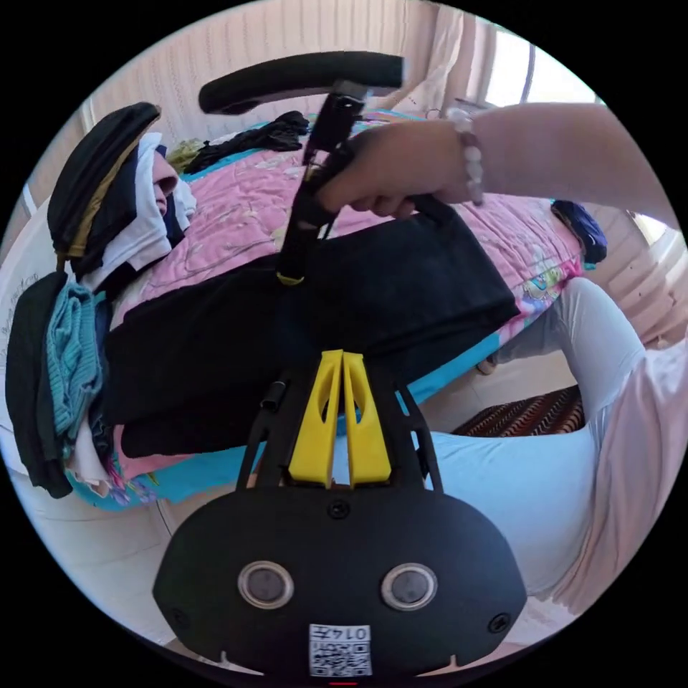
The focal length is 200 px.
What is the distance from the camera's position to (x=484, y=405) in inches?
27.69

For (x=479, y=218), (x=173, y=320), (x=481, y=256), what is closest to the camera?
(x=173, y=320)

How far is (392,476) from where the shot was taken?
0.061 meters

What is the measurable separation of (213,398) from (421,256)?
0.259 metres

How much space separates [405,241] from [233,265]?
0.227 meters

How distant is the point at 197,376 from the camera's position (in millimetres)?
154

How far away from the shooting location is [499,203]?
32.8 cm

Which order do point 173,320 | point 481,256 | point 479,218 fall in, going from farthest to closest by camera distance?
1. point 479,218
2. point 481,256
3. point 173,320

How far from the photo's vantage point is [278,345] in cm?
17.1

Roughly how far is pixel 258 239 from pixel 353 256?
15.5 cm

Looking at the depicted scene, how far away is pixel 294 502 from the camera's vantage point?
1.83 inches

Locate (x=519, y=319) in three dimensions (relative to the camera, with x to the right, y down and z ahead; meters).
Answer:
(0.306, -0.056, 0.276)

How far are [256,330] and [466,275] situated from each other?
0.239m

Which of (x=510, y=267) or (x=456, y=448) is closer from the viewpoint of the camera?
(x=456, y=448)

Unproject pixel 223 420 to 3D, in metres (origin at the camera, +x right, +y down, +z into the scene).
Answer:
(-0.107, 0.060, 0.150)

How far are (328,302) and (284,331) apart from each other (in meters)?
0.049

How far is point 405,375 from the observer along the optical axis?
0.195m

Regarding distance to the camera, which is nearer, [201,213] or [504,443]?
[504,443]

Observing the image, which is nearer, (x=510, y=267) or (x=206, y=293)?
(x=206, y=293)

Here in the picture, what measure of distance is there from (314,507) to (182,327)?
0.213 meters

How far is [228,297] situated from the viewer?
18.1cm

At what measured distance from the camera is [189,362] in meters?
0.157

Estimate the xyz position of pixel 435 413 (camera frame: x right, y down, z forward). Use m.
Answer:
(0.341, 0.241, 0.710)
